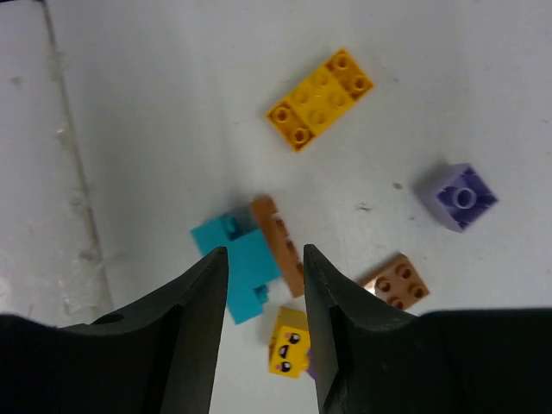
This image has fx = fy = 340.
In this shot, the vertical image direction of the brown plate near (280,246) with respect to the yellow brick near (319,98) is down.
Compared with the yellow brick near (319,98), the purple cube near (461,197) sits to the right in the photo.
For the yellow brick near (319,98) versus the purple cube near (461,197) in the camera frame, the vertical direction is up.
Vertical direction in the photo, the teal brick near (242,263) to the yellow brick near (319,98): up.
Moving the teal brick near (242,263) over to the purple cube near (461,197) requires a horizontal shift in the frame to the right.
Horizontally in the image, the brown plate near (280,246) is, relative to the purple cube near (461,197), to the left.
